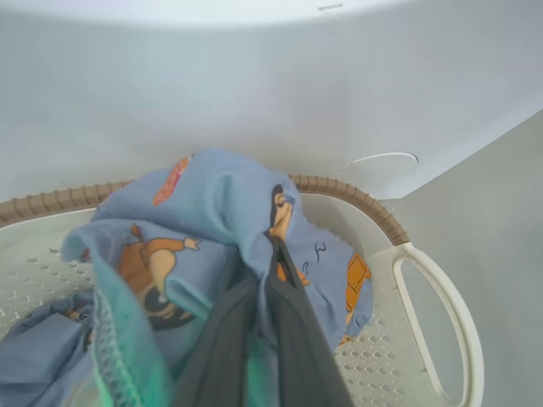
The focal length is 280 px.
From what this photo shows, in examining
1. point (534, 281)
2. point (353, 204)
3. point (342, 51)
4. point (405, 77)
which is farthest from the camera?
point (534, 281)

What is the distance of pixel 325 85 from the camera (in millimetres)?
140

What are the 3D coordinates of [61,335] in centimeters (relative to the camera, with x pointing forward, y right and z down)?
(17.8, -13.7, 8.6)

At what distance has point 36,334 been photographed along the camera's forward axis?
0.572 ft

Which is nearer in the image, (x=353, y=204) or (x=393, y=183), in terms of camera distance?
(x=353, y=204)

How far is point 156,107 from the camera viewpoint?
0.419 feet

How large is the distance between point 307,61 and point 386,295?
0.557 ft

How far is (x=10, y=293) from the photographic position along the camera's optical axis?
0.531 feet

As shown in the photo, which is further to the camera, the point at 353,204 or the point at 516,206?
the point at 516,206

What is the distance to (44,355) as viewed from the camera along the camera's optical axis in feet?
0.557

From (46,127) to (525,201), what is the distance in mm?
638

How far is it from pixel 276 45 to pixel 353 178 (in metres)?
0.192

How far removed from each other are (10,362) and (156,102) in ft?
0.596

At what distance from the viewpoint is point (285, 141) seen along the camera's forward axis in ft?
0.602

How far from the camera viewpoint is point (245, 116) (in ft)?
0.490

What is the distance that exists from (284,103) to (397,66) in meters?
0.060

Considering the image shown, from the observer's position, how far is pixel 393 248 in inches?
7.69

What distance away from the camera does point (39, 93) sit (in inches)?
4.09

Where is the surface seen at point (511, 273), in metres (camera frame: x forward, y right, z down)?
(0.391, 0.342, 0.100)

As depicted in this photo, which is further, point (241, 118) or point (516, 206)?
point (516, 206)

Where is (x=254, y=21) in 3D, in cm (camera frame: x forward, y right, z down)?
(10.0, -0.6, -6.7)

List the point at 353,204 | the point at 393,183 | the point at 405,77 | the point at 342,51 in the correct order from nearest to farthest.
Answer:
the point at 342,51 < the point at 405,77 < the point at 353,204 < the point at 393,183

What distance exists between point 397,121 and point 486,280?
0.315 m
